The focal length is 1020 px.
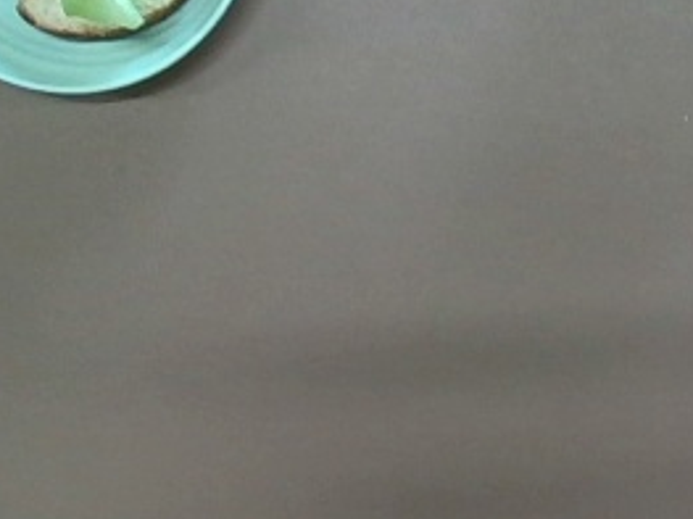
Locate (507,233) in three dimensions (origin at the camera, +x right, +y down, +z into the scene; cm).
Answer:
(8.4, -1.4, 53.1)

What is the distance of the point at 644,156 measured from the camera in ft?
1.68

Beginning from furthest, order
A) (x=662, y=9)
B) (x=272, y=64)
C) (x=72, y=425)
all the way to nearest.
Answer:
(x=72, y=425) > (x=272, y=64) > (x=662, y=9)

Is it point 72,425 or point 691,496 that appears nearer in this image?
point 691,496

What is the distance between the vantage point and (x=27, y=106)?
22.60 inches

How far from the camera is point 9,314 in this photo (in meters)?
0.59

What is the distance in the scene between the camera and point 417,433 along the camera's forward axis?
0.55 meters

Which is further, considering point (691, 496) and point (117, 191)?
point (117, 191)

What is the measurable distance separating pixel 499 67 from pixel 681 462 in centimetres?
23.0

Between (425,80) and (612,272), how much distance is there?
0.14 meters

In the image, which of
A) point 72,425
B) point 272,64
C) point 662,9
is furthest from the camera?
point 72,425

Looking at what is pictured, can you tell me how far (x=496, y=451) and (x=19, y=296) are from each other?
273mm

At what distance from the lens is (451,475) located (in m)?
0.55

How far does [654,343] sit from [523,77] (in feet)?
0.50

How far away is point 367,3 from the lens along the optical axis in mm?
532

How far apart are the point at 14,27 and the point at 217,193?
12.8 cm

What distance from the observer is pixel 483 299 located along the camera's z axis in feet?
1.76

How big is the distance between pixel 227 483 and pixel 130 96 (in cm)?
21.4

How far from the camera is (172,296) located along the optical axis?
57.1 cm

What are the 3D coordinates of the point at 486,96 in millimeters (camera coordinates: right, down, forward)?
(72, -82, 525)

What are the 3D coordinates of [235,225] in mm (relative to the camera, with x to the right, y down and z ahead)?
(-56, -17, 559)

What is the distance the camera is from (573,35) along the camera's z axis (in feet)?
1.68

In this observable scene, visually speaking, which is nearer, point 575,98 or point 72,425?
point 575,98
